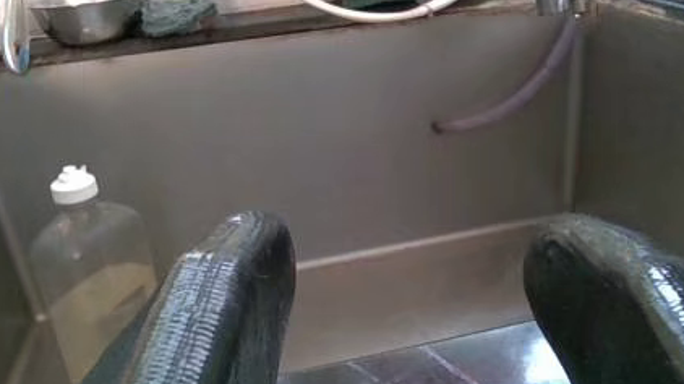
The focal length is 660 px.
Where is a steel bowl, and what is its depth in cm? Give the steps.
Location: (99, 15)
Edge pixels: (40, 23), (139, 10)
Size in pixels = sqrt((139 - 40)^2 + (23 - 10)^2) = 100 px
True size: about 7.1 cm
Distance from the camera = focal length * true size / size in pixels = 660 * 7.1 / 100 = 46.9 cm
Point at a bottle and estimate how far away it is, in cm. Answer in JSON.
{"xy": [88, 258], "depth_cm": 44.5}
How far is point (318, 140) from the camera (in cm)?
55.9
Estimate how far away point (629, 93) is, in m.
0.52
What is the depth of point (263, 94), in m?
0.53
